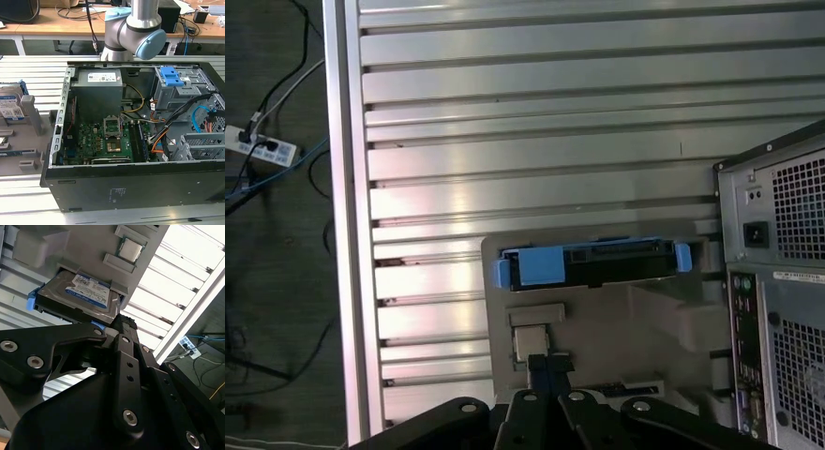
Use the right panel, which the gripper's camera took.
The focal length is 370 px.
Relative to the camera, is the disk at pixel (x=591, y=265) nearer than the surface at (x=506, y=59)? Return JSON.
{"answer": true}
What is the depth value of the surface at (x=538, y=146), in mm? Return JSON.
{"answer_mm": 382}
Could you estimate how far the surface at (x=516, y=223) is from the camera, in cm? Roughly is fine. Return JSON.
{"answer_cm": 38}
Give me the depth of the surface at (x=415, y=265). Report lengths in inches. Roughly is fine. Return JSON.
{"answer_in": 15}
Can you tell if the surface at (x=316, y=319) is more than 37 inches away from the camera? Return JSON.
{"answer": true}
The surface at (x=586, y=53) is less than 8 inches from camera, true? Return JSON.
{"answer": false}
